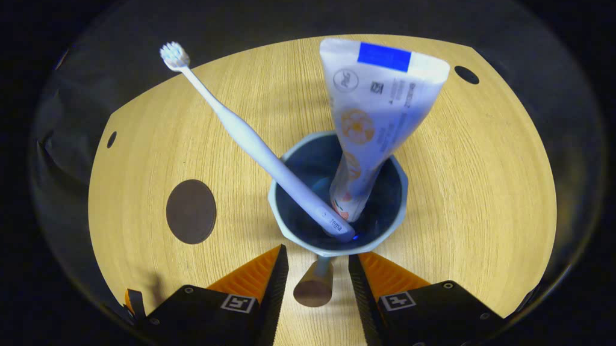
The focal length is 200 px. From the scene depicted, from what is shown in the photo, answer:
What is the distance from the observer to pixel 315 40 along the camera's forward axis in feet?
0.874

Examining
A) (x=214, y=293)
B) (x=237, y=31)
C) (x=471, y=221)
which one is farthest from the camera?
(x=237, y=31)

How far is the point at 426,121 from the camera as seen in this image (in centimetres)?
19.9

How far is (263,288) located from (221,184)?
6.23 inches

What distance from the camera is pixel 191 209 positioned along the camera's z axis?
0.209 metres

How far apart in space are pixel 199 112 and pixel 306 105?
168 millimetres

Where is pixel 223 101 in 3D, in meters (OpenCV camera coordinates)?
(-0.127, -0.118, 0.249)

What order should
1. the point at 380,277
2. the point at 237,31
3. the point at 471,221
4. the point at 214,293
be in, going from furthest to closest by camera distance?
the point at 237,31, the point at 471,221, the point at 380,277, the point at 214,293

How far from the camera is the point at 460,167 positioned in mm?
178

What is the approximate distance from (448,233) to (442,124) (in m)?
0.151

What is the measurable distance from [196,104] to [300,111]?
0.180 metres

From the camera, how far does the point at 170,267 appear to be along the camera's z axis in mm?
190

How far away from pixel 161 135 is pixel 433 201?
16.02 inches

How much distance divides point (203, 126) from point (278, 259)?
0.737 feet

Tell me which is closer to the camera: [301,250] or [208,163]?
[301,250]

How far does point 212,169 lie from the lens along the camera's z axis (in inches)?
8.62

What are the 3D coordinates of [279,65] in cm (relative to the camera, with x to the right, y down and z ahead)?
(-4.6, -18.8, 25.5)

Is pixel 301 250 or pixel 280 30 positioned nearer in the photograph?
pixel 301 250

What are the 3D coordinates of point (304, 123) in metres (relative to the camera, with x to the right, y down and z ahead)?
(-0.004, -0.065, 0.219)

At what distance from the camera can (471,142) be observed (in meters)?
0.183

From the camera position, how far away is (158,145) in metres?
0.247

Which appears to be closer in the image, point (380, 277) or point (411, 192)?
point (380, 277)

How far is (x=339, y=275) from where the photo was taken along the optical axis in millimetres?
168
